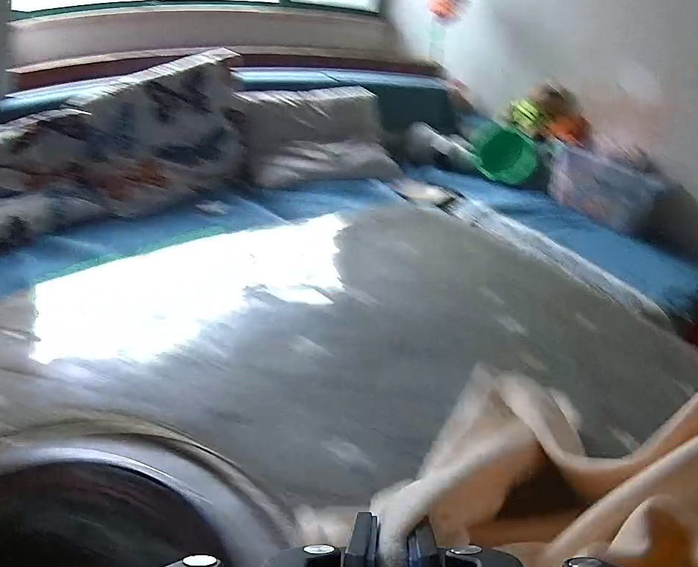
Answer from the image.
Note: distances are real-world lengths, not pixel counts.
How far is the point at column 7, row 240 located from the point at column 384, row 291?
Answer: 125.1 cm
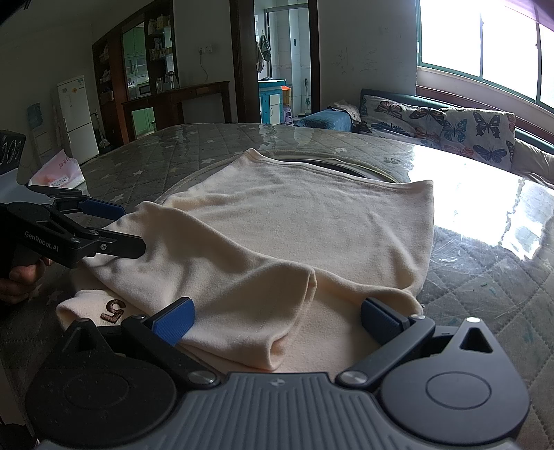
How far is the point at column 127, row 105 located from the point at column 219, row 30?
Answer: 115.3 cm
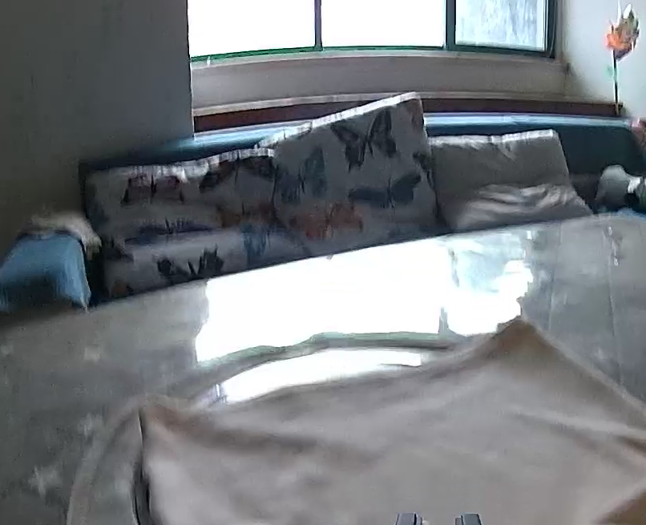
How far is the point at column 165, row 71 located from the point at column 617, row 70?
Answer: 214.6 cm
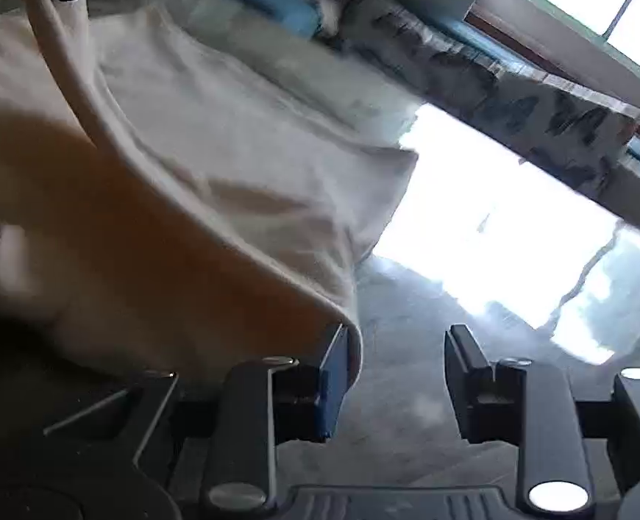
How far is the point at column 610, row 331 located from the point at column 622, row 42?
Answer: 267.7 cm
